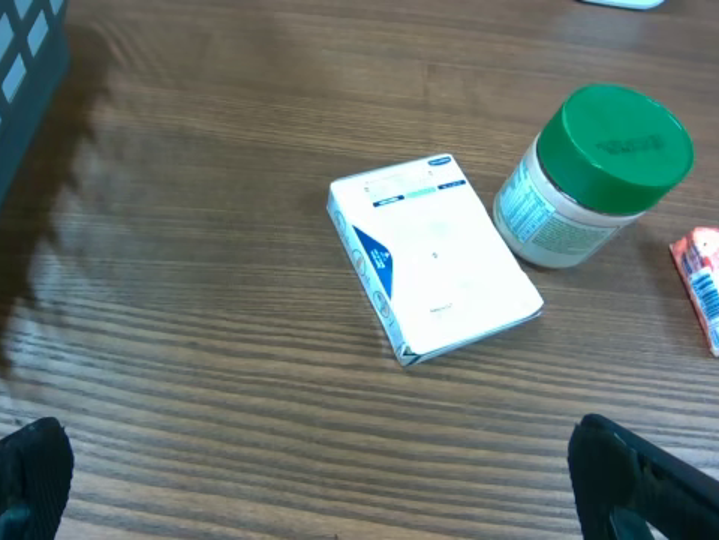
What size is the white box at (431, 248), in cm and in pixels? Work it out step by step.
Actual size: about 11.0 cm
Edges: (392, 167), (475, 340)
Apparent size = sqrt((475 - 392)^2 + (340 - 167)^2) = 192 px
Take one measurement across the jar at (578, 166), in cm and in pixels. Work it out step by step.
Actual size: about 6.4 cm
Edges: (545, 128), (629, 224)
Apparent size = sqrt((629 - 545)^2 + (224 - 128)^2) = 128 px
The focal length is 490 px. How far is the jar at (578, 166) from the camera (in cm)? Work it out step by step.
Depth = focal length * actual size / apparent size = 490 * 6.4 / 128 = 24.5 cm
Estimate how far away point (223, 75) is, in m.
0.342
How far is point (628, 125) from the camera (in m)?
0.236
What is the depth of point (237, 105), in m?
0.330
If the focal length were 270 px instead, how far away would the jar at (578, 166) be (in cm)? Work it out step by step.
Depth = focal length * actual size / apparent size = 270 * 6.4 / 128 = 13.5 cm
